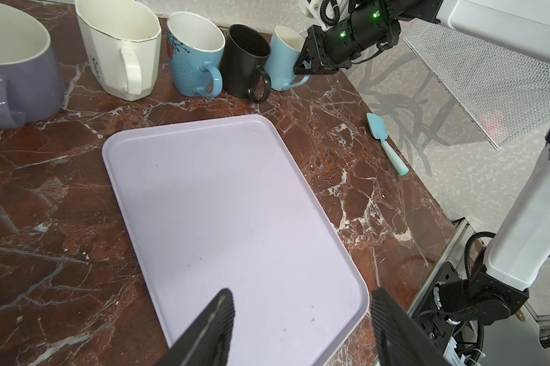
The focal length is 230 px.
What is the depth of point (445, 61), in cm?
60.1
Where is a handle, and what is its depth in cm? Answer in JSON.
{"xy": [393, 157], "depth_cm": 62.1}
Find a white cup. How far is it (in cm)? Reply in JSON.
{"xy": [119, 24], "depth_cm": 31.0}
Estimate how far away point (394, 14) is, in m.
0.31
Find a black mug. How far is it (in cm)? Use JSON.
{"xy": [246, 54], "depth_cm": 39.5}
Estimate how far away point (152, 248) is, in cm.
27.4
